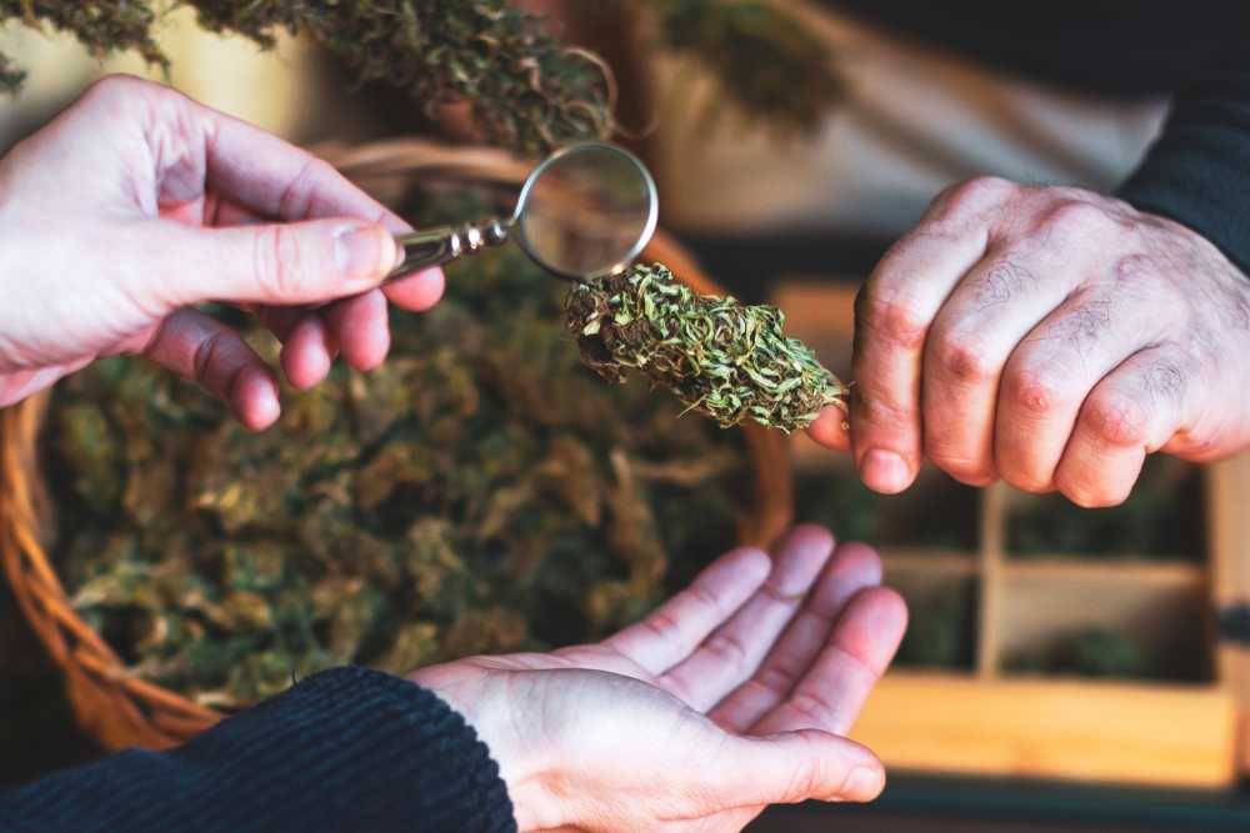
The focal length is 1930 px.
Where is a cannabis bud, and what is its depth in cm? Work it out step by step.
Location: (700, 349)
Endpoints: (568, 299), (845, 404)
Size in pixels = √((845 - 568)² + (404 - 299)²) = 296 px
Actual size ≈ 9.1 cm
Depth = focal length × actual size / size in pixels = 1930 × 9.1 / 296 = 59.3 cm
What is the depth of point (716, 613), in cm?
66.5
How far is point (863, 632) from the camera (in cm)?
64.3
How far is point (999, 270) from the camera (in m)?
0.599
